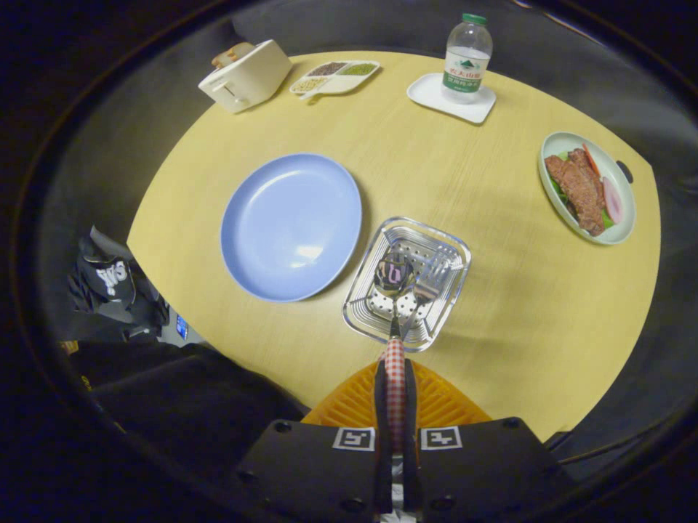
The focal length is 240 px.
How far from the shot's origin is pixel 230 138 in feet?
1.209

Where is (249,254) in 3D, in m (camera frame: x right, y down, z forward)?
(-0.136, -0.012, 0.302)

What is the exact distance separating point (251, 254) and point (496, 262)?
0.303m

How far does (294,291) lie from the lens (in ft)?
0.893

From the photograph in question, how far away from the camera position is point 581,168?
7.01 inches

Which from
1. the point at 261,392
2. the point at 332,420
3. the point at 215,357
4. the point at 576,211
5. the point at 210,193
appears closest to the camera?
the point at 332,420

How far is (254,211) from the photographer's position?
310mm

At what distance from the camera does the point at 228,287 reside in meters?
0.311

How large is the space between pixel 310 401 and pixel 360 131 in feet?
1.393

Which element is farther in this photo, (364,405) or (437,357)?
(437,357)

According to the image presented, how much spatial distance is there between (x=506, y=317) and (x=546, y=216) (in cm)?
15.6

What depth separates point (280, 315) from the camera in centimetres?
28.3

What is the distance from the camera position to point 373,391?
0.099 m

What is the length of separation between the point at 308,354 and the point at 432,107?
425 millimetres

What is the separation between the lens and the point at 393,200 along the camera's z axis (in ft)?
0.878

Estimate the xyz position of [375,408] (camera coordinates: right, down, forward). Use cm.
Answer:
(0.8, 7.3, 8.4)

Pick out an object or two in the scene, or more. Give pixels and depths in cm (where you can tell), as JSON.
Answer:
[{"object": "spoon", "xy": [392, 276]}, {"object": "fork", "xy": [432, 279]}, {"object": "wire cutlery holder", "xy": [363, 319]}, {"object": "red-checked handle", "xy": [395, 378], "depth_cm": 11.0}, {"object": "white tray", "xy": [430, 94], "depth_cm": 26.9}]

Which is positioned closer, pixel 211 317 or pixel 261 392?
pixel 261 392
